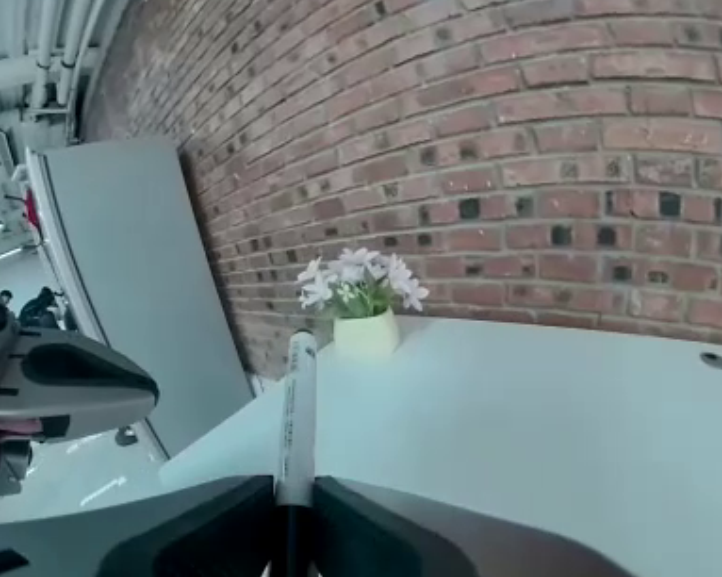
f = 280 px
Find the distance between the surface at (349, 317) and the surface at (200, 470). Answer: around 36.4 centimetres
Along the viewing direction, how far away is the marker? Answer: around 11.7 centimetres
